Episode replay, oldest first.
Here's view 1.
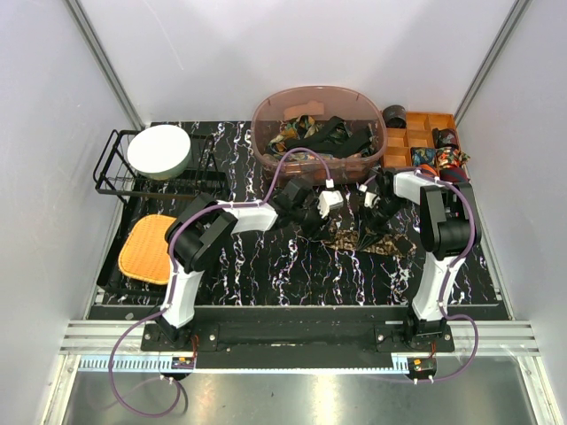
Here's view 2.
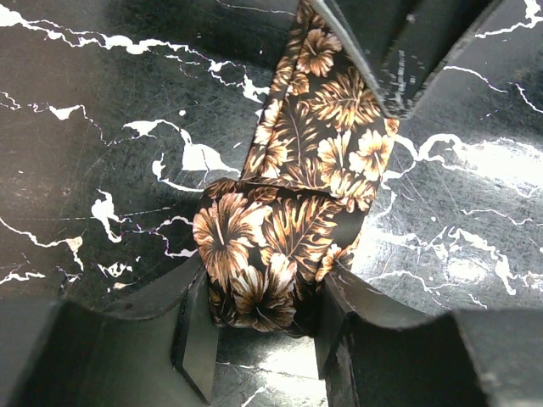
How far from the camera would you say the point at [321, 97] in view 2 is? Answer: Roughly 158mm.
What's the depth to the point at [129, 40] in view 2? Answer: Roughly 152mm.
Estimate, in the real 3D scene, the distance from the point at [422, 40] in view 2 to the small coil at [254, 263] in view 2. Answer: Roughly 108mm.
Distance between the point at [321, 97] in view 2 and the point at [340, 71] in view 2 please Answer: Roughly 17mm.
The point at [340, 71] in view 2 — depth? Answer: Roughly 159mm.
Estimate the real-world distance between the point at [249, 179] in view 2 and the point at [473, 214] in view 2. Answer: Roughly 128mm.
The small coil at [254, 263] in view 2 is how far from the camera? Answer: Roughly 102mm.
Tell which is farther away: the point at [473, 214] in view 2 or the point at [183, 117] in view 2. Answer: The point at [473, 214] in view 2.
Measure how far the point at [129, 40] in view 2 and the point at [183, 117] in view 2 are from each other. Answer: Roughly 43mm.
